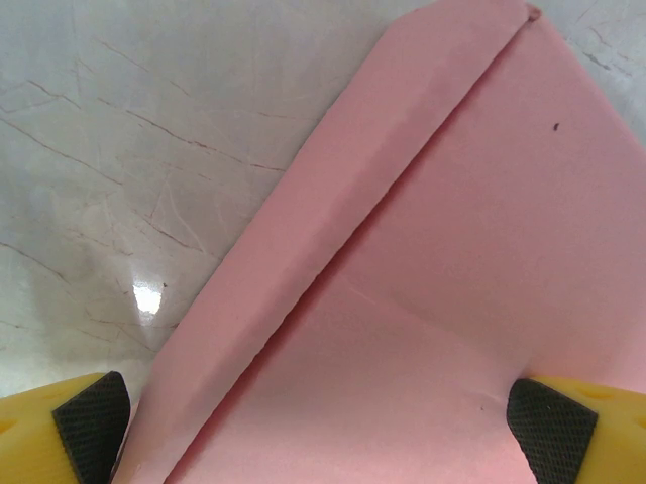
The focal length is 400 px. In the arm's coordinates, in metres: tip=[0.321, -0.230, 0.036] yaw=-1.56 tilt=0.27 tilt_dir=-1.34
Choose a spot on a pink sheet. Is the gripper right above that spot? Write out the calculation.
Pink sheet: at (495, 269)
Going straight down, the gripper lands at: (320, 393)
Gap right in the image ≈ 0.034 m
Gap up in the image ≈ 0.032 m
Image right, in the arm's axes = (cos(yaw), sin(yaw)) = (cos(-1.56), sin(-1.56)) = (0.011, -1.000)
Image up, in the arm's axes = (-sin(yaw), cos(yaw)) = (1.000, 0.011)
Move = gap right × image right + gap up × image up = 0.034 × (0.011, -1.000) + 0.032 × (1.000, 0.011) = (0.032, -0.034) m
Goal = tip + move = (0.321, -0.230) + (0.032, -0.034) = (0.353, -0.264) m
Distance to move = √(0.032² + (-0.034)²) = 0.047 m
Lined up (within 0.02 m)? 0.047 ≥ 0.02, so no
